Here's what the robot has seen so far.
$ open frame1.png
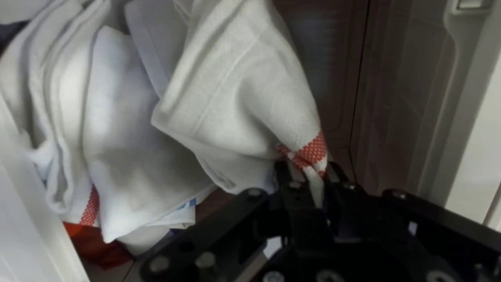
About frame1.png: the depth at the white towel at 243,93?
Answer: 160 mm
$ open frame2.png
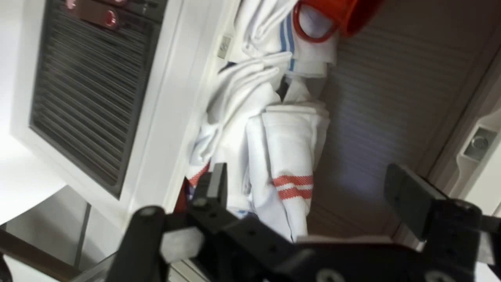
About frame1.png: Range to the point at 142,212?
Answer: 208 mm
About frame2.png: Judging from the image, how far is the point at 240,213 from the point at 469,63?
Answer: 356 mm
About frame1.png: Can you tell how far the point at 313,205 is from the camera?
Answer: 110 mm
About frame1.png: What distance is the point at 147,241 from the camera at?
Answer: 256 mm
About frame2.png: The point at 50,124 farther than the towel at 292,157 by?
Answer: 95 mm
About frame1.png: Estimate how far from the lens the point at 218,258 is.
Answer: 90 mm
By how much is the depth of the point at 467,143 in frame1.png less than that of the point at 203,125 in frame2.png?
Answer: 174 mm
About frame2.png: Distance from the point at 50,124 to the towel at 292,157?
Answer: 324 mm
